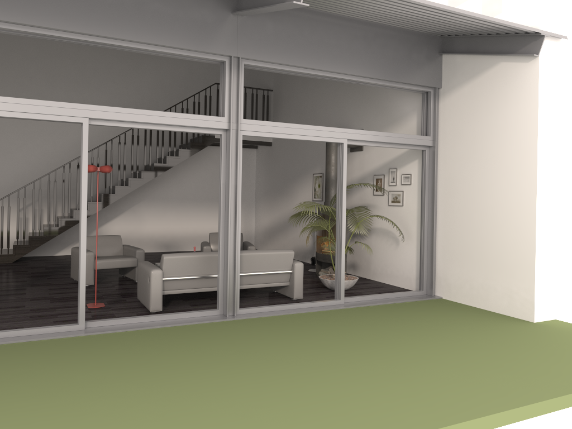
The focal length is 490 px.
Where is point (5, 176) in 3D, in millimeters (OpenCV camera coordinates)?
(-6038, -412, 10669)

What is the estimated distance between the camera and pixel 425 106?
7.37 m

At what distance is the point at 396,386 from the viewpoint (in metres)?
3.82

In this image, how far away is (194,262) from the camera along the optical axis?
6.17 metres

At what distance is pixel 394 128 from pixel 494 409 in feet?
17.9

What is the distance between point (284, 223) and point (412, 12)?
6961mm

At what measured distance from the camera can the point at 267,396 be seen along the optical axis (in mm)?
3581

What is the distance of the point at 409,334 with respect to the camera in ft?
17.2

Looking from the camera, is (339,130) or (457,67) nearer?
(339,130)

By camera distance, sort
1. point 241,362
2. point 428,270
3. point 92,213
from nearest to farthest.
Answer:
1. point 241,362
2. point 428,270
3. point 92,213

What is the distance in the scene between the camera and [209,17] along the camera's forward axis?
5.65m

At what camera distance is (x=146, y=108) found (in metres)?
13.0

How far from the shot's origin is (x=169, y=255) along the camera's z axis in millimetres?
6030

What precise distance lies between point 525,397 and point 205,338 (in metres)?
2.91

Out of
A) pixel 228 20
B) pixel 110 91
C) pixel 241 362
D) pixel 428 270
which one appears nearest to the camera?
pixel 241 362

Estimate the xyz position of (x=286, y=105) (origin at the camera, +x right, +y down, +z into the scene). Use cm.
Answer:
(1, -214, 1177)

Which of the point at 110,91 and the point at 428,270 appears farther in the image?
the point at 110,91

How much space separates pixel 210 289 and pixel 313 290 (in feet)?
6.18

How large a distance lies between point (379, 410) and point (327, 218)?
214 inches

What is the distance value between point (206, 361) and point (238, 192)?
83.9 inches

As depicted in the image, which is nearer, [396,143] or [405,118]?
[396,143]

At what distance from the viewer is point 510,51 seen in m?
6.22

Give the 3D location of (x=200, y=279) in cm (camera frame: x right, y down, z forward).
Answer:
(-108, 106, 628)
